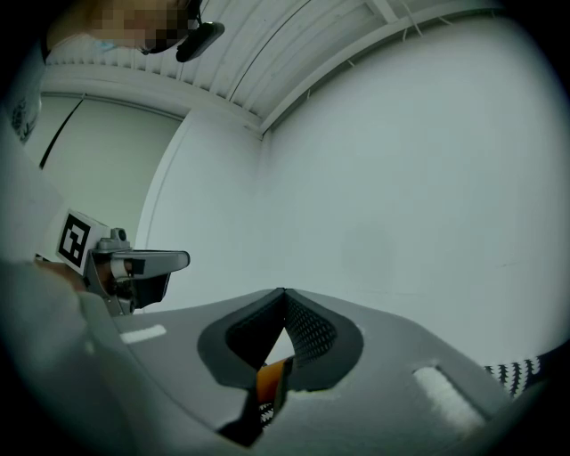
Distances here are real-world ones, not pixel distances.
As the crow flies, the spot at pixel x=279, y=233 to the spot at pixel x=370, y=193 is 27 inches.
How much farther the spot at pixel x=205, y=225 is than the spot at pixel x=297, y=280 from the camera: 11 inches.
Seen from the camera, of the spot at pixel x=194, y=207 and the spot at pixel x=350, y=297 the further one is the spot at pixel x=194, y=207.
